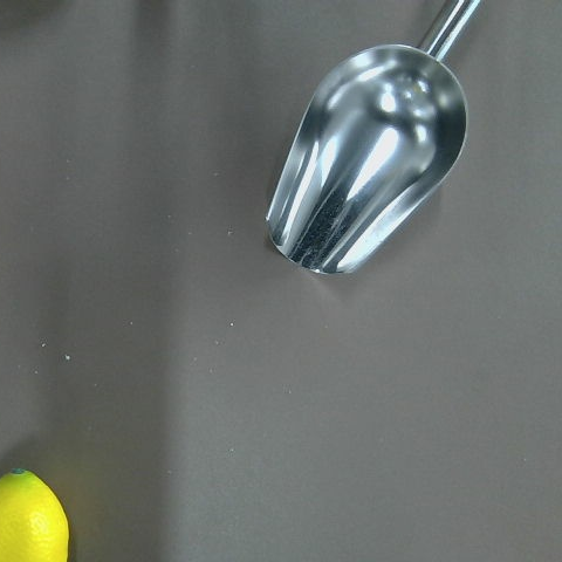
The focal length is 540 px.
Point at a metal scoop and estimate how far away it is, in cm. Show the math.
Pixel: (365, 159)
Edge pixels: (313, 94), (453, 165)
Size in pixels = √((453 - 313)² + (165 - 94)²) = 157 px
Real size ≈ 9.8 cm
Distance = focal length · real size / size in pixels = 540 · 9.8 / 157 = 33.7 cm
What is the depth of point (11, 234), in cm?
38.9
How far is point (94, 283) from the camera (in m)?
0.386
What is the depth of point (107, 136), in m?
0.386
